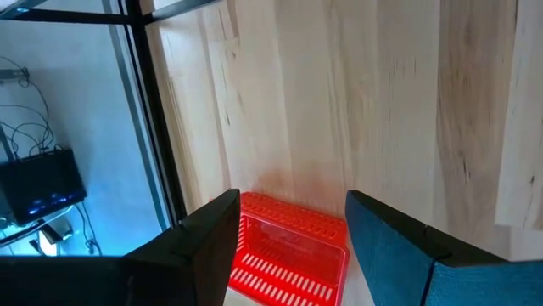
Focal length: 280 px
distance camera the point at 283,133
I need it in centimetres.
approx. 29.2 centimetres
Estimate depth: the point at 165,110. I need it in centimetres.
approx. 36.8 centimetres
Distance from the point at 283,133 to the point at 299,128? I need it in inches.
approx. 0.8 inches
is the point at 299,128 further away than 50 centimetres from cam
nope
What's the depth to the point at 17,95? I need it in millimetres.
approx. 1893 millimetres
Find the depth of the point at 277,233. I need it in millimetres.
approx. 336 millimetres
